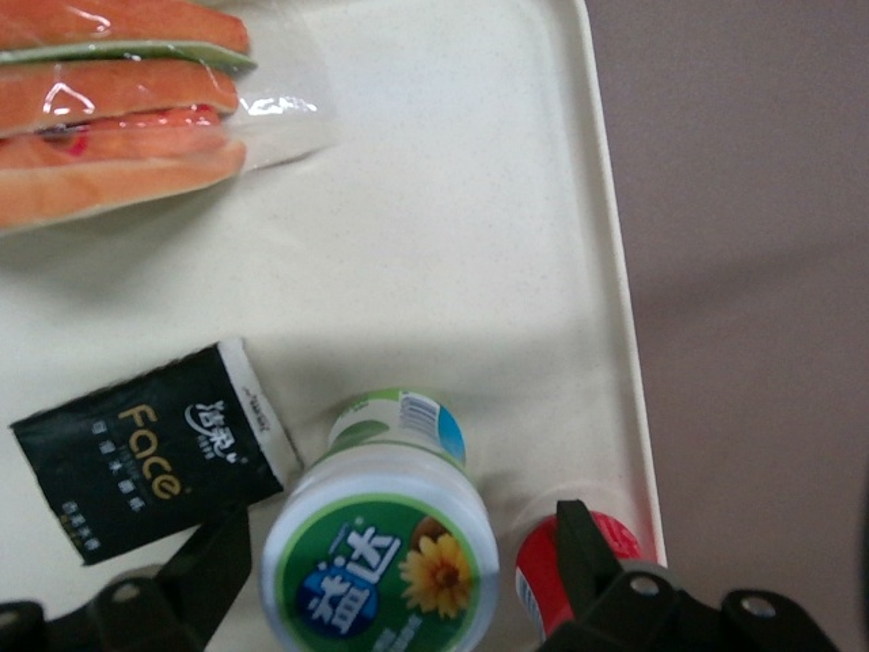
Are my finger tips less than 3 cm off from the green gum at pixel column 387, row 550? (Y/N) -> N
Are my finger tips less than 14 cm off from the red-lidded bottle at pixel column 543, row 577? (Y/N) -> Y
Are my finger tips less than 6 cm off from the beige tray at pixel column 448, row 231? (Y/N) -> N
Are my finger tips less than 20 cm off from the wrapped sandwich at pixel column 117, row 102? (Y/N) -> Y
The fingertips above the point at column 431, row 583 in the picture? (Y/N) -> Y
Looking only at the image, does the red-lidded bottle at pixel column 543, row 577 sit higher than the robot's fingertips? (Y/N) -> N
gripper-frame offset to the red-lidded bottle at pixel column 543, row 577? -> 4.5 cm right; 3.5 cm down; 1.9 cm forward
